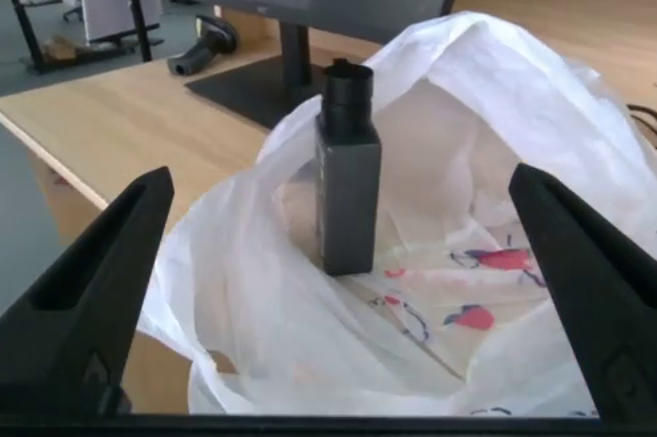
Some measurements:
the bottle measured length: 14 centimeters
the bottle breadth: 4 centimeters
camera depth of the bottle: 27 centimeters
